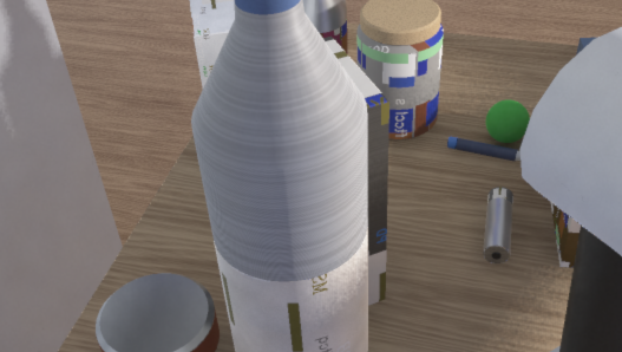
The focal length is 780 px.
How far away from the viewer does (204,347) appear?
541 mm

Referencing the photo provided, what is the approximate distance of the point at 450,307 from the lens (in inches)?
23.05

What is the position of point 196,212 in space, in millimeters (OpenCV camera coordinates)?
(-100, 32, 681)

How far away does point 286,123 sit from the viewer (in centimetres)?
35.3

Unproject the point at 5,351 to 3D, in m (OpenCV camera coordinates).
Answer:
(-0.412, 0.236, 1.040)

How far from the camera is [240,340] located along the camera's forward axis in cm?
46.8

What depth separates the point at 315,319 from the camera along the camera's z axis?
16.98 inches

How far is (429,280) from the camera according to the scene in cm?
60.7

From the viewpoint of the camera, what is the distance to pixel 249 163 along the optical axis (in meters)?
0.36

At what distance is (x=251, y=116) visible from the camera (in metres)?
0.35

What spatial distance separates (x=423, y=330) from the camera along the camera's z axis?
571 mm

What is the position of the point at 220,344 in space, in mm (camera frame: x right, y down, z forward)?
(-67, 124, 571)
